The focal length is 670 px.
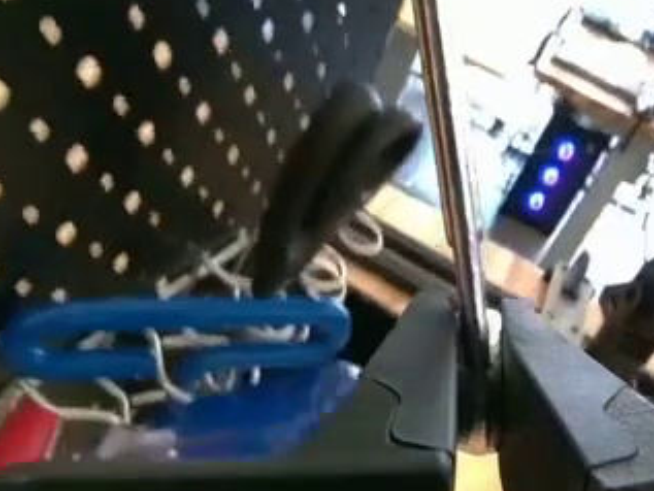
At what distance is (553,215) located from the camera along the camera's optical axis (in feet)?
7.952

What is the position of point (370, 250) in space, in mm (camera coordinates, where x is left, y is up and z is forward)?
(-49, -5, 717)

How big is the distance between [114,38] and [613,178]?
218.0 cm

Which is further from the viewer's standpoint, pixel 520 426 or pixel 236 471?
pixel 520 426

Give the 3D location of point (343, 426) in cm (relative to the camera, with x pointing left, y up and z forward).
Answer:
(-0.2, -1.7, 6.5)

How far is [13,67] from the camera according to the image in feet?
0.517

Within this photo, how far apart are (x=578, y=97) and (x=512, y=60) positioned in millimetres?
243

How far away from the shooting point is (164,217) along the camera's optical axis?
0.241m

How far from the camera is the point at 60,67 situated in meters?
0.169

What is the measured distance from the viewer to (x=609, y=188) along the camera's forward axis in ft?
7.045

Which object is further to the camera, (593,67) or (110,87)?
(593,67)

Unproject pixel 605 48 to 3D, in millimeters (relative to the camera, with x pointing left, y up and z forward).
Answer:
(-1022, 722, 2312)

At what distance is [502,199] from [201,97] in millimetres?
2452

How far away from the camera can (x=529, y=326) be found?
0.088m

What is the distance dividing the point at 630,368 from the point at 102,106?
23.76 inches

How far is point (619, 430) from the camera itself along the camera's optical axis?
0.061m

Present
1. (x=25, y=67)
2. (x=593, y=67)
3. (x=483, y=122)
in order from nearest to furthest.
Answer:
(x=25, y=67), (x=593, y=67), (x=483, y=122)

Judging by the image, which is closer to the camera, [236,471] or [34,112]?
[236,471]

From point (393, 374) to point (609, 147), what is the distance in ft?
7.918

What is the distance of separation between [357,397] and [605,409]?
2.5cm

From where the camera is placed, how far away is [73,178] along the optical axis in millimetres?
193

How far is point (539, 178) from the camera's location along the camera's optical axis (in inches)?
94.17

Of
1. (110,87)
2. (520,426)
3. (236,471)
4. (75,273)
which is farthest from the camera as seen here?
(75,273)
